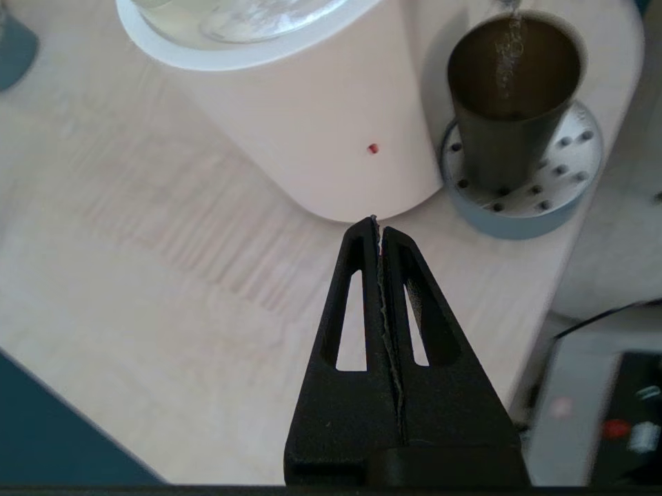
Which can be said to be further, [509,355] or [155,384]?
[155,384]

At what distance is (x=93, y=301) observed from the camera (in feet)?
1.67

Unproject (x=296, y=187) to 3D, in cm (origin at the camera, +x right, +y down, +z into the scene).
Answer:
(-2.8, -5.0, 36.5)

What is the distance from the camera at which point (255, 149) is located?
1.040 feet

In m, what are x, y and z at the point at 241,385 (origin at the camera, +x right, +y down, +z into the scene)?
(-0.085, 0.130, 0.423)

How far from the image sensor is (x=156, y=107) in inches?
22.40

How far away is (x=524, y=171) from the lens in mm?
325

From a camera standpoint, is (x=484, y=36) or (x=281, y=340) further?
(x=281, y=340)

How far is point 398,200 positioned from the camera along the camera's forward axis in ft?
1.25

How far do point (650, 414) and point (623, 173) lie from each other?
634mm

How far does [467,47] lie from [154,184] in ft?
1.28

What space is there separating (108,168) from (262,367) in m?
0.34

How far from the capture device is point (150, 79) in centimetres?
58.7

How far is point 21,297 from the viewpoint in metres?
0.55

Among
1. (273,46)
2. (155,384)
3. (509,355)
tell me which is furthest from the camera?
(155,384)

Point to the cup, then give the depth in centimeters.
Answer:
[508, 90], 30.8 centimeters

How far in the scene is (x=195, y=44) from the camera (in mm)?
232

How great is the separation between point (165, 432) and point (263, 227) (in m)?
0.22
